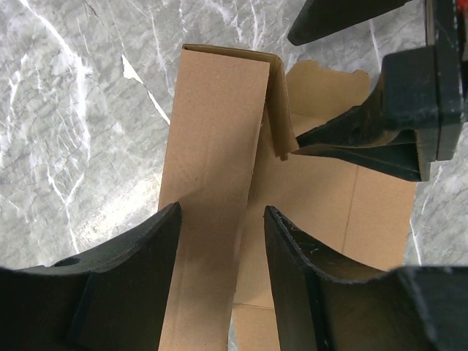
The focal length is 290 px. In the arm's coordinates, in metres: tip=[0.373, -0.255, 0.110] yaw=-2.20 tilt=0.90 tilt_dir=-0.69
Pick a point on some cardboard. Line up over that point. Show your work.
Cardboard: at (353, 208)
Spot straight below the gripper: (221, 210)
Offset right in the picture ≈ 0.117 m
Offset up in the picture ≈ -0.006 m
Picture right, in the arm's axes = (cos(yaw), sin(yaw)) = (cos(-2.20), sin(-2.20)) = (-0.589, -0.808)
Picture up, in the arm's axes = (-sin(yaw), cos(yaw)) = (0.808, -0.589)
Move = offset right × picture right + offset up × picture up = 0.117 × (-0.589, -0.808) + (-0.006) × (0.808, -0.589) = (-0.074, -0.091) m
New position = tip + move = (0.373, -0.255) + (-0.074, -0.091) = (0.299, -0.346) m
Length of the move = √((-0.074)² + (-0.091)²) = 0.117 m
Lined up before the move (within 0.02 m)? 0.117 ≥ 0.02, so no
